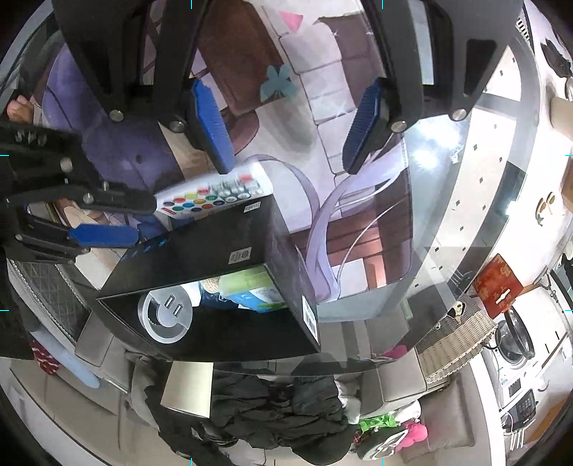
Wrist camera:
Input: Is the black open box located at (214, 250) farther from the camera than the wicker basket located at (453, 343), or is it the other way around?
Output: The wicker basket.
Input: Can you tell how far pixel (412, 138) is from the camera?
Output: Roughly 13.5 cm.
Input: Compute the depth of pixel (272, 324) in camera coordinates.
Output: Roughly 20.1 cm.
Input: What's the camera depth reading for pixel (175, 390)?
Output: Roughly 23.8 cm.
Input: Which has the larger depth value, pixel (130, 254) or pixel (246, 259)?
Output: Pixel (130, 254).
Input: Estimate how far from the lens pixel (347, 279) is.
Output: Roughly 21.7 cm.
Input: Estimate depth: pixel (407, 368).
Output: Roughly 55.8 cm.
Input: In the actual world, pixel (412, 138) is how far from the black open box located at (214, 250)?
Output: Roughly 15.8 cm.
